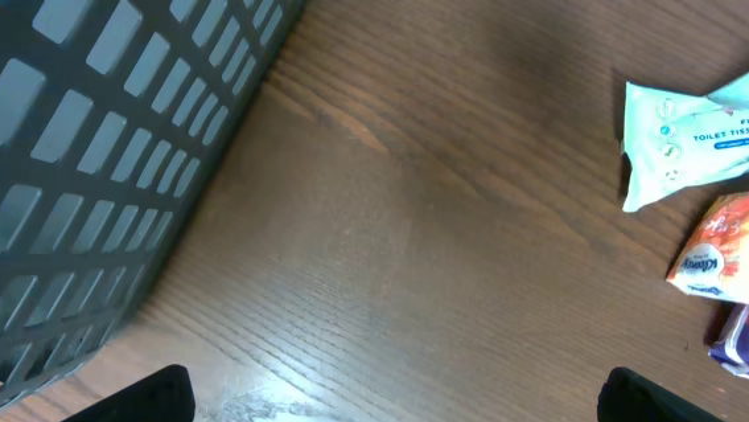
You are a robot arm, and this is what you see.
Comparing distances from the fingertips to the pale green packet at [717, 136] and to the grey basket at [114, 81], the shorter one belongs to the grey basket.
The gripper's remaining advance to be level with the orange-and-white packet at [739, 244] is 168 millimetres.
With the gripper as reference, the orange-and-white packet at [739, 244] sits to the right.
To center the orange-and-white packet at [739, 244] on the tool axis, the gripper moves 217 millimetres to the right and 48 millimetres down.
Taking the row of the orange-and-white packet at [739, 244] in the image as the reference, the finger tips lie below it.
